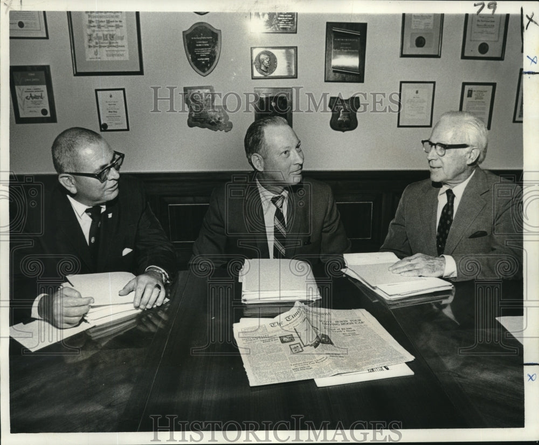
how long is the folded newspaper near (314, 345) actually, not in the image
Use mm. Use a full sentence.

Measured along its longest side, the folded newspaper near (314, 345) is about 393 mm.

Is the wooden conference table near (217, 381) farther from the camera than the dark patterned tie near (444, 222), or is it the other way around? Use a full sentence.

Comparing the wooden conference table near (217, 381) with the dark patterned tie near (444, 222), the object at greater depth is the dark patterned tie.

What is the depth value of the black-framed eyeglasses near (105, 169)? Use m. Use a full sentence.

The camera sees the black-framed eyeglasses near (105, 169) at a depth of 1.44 m.

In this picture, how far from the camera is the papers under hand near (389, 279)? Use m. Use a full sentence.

Seen from the camera, the papers under hand near (389, 279) lies at a depth of 1.38 m.

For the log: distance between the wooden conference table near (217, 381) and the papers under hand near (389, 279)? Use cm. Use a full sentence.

The estimated distance from the papers under hand near (389, 279) to the wooden conference table near (217, 381) is 57 cm.

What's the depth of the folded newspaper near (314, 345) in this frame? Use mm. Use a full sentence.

Looking through the camera, the folded newspaper near (314, 345) is about 1147 mm away.

